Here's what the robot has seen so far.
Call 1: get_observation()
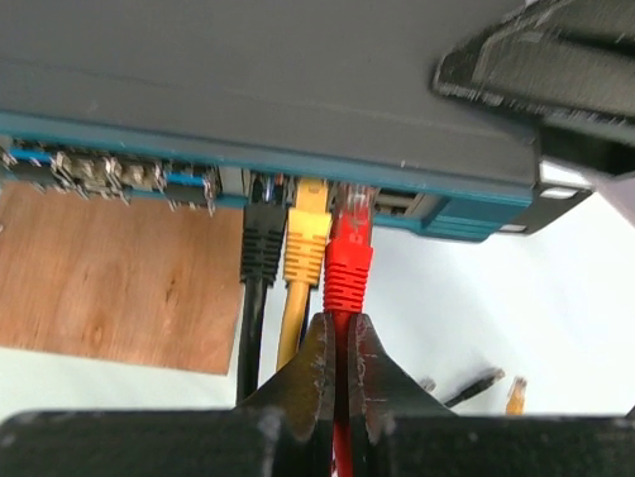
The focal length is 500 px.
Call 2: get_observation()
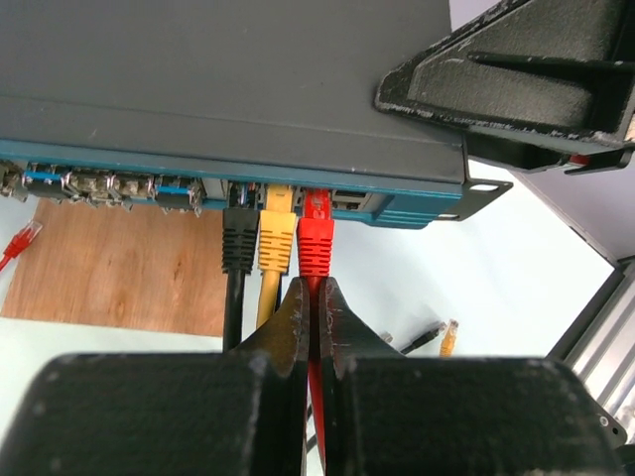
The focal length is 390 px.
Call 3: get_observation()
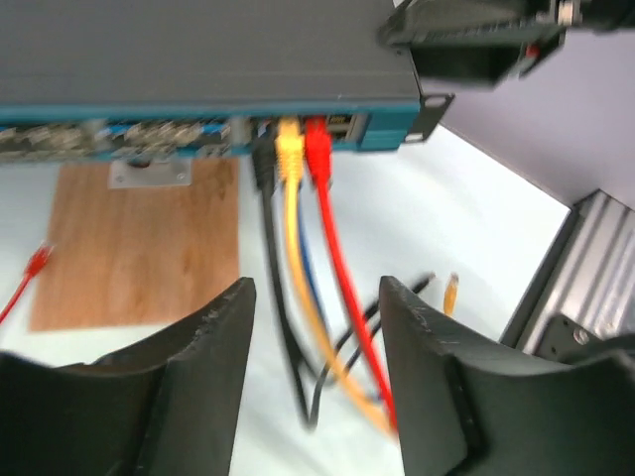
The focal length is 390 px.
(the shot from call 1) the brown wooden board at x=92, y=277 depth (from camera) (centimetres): 42.6
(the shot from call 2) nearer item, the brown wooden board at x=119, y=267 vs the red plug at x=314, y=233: red plug
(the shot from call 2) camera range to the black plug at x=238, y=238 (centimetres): 14.2
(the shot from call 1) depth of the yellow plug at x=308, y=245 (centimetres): 15.3
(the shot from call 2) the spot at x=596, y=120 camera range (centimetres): 12.8
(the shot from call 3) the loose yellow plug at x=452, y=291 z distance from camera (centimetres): 47.5
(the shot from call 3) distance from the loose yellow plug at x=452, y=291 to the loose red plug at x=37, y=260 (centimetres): 48.1
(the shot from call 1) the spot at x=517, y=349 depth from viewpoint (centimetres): 43.6
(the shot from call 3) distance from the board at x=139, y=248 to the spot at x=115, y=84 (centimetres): 31.1
